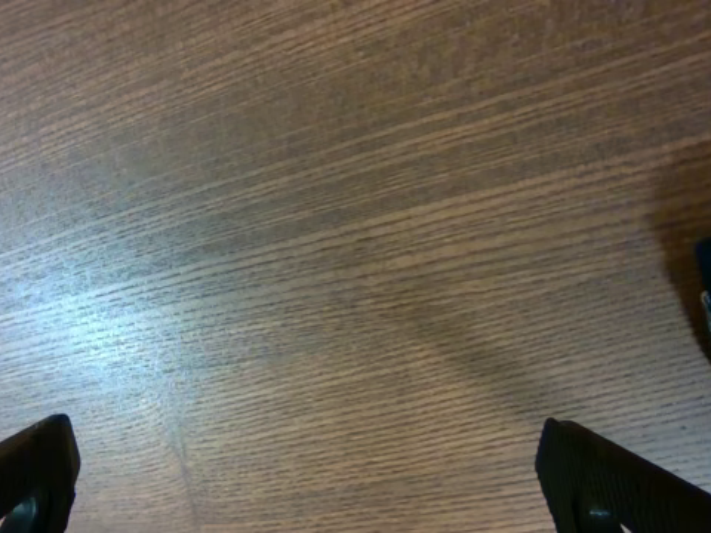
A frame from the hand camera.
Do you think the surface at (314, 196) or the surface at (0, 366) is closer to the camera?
the surface at (314, 196)
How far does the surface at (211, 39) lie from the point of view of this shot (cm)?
17.4 centimetres
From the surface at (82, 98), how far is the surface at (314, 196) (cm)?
10.5 centimetres
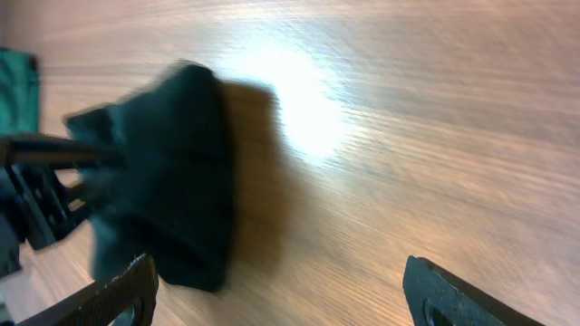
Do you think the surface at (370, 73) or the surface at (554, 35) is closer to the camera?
the surface at (554, 35)
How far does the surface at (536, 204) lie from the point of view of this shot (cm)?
13.7 centimetres
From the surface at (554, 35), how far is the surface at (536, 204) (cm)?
7.8 centimetres
